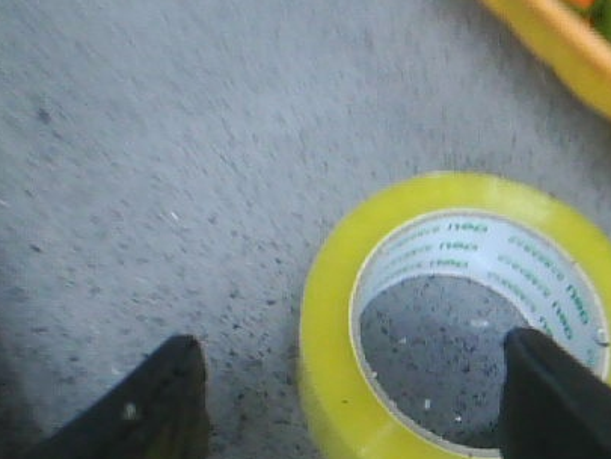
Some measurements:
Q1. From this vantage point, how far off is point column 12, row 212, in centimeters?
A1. 28.8 cm

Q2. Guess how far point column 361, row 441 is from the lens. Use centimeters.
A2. 21.0 cm

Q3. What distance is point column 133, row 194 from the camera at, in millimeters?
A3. 295 mm

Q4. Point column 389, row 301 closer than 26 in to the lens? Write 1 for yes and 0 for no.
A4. 1

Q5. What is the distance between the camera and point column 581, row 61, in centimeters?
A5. 28.8 cm

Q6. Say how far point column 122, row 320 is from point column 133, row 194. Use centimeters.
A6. 5.2 cm

